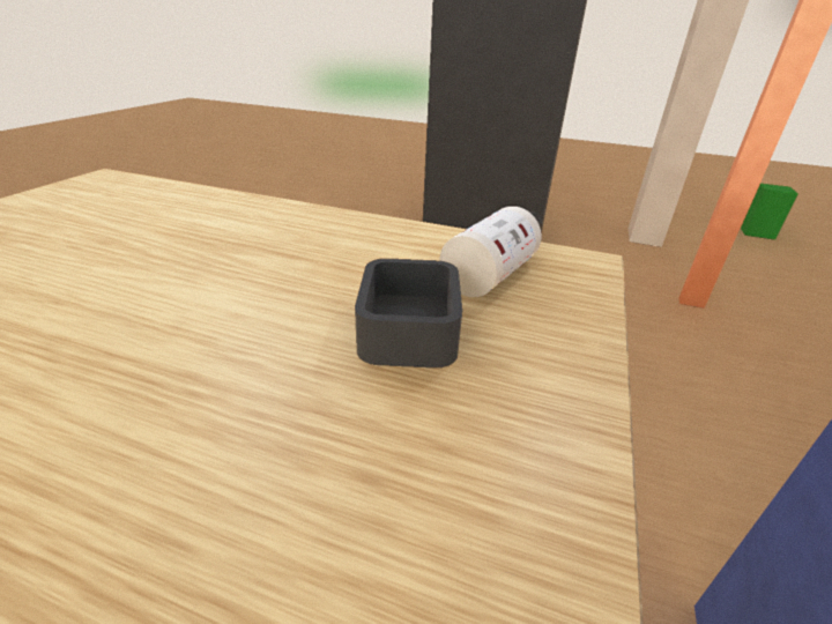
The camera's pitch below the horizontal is 33 deg.
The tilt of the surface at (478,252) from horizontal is 90 deg.
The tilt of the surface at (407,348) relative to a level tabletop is 90 deg.
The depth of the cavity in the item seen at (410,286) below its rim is 3.7 cm.
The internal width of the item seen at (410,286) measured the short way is 7.2 cm.
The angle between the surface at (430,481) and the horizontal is 0 deg.
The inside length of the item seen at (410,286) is 9.4 cm.
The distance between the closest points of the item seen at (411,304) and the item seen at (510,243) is 2.4 cm.
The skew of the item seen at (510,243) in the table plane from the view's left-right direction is 54 deg.
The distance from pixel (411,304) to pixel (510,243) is 12.2 cm.
